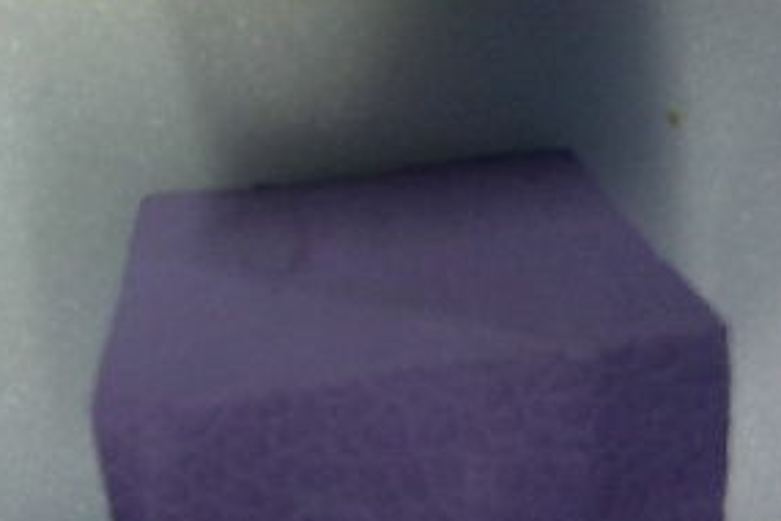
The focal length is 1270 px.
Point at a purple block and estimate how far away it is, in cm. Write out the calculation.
Location: (420, 505)
Edges: (106, 493), (726, 480)
Span in the image = sqrt((726 - 106)**2 + (493 - 480)**2) = 620 px
Real span ~ 6.2 cm
Depth = focal length * real span / span in the image = 1270 * 6.2 / 620 = 12.7 cm
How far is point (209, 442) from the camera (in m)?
0.12
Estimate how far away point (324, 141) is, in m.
0.18
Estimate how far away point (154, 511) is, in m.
0.12
